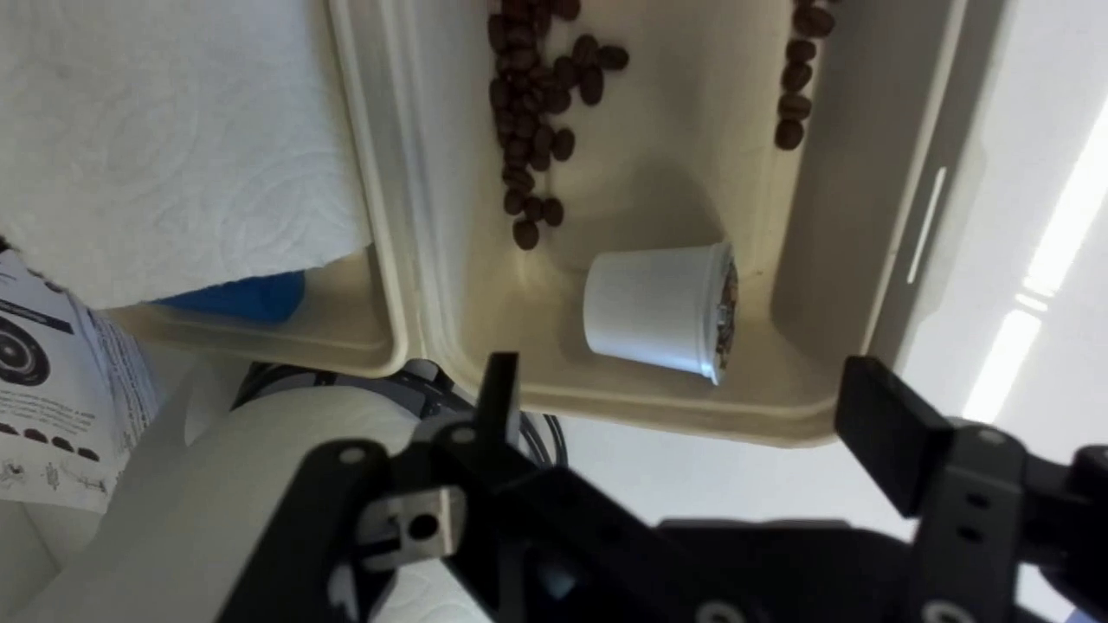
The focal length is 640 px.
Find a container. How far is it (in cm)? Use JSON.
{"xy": [683, 422], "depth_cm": 22.1}
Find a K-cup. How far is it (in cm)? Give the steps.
Location: (647, 308)
Opposite edges: (584, 300), (734, 315)
Size in the image = sqrt((734 - 584)**2 + (315 - 300)**2) = 151 px
Real size ~ 5.0 cm
Distance = focal length * real size / size in the image = 640 * 5.0 / 151 = 21.2 cm
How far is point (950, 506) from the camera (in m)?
0.091
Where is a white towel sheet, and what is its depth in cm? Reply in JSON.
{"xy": [164, 146], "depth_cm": 17.3}
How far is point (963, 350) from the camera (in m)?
0.236
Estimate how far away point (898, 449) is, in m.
0.135
